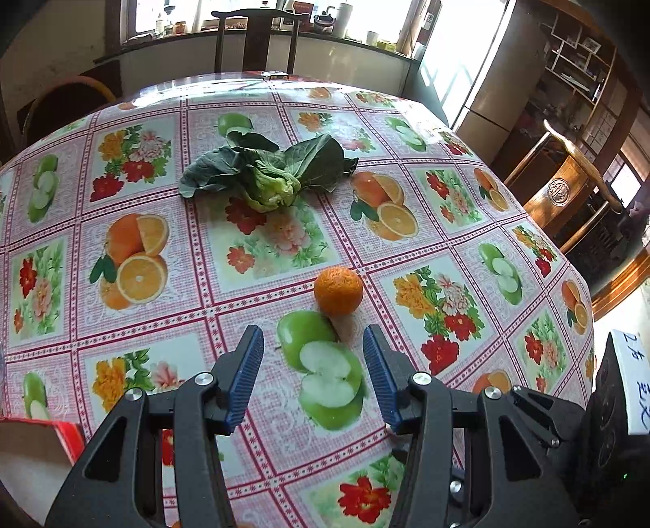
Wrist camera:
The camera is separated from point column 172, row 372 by 5.3 in.
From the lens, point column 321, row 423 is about 5.4 in away.
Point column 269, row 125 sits 10.4 in from the camera.
